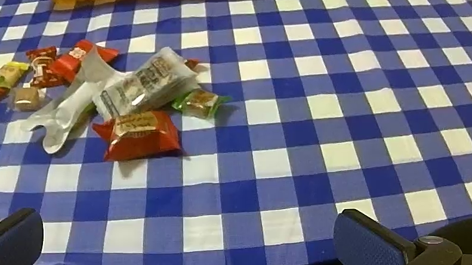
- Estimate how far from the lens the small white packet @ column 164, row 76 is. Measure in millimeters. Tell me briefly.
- About 374 mm from the camera.
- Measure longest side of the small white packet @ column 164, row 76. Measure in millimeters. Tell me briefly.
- 85 mm.
